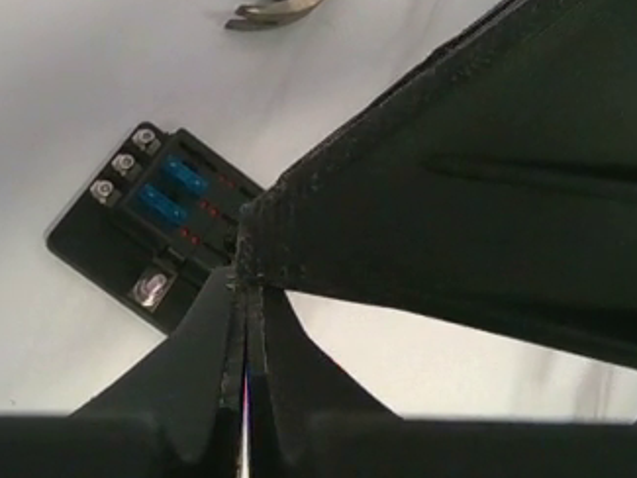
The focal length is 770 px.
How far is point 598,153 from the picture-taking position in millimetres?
116

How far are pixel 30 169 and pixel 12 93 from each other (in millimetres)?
34

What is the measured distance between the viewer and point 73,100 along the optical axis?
1.002 feet

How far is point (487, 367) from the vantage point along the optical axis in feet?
1.187

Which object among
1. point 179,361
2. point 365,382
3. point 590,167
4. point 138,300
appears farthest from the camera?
point 365,382

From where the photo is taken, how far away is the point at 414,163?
0.120 metres

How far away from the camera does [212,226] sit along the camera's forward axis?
0.293m

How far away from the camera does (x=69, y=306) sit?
27.7 centimetres

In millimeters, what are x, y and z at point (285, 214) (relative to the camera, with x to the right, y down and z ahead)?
(-6, -4, 125)

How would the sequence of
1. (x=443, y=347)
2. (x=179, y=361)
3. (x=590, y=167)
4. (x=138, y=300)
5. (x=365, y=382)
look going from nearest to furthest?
1. (x=179, y=361)
2. (x=590, y=167)
3. (x=138, y=300)
4. (x=365, y=382)
5. (x=443, y=347)

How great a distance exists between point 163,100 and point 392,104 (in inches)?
8.92

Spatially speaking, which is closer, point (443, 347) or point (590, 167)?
point (590, 167)

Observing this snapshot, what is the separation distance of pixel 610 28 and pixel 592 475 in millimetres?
91

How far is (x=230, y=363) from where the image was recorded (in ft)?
0.315

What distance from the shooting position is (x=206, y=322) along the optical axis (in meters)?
0.111

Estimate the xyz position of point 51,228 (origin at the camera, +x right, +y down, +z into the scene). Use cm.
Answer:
(-10.1, -0.4, 28.3)

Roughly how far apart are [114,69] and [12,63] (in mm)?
43

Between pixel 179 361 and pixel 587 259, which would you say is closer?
pixel 179 361

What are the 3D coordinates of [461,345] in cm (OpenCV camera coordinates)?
(6.4, 4.8, 35.9)

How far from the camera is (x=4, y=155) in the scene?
284 mm

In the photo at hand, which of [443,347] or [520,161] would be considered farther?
[443,347]

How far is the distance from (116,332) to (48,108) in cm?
9.5

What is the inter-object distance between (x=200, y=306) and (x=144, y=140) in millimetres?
200
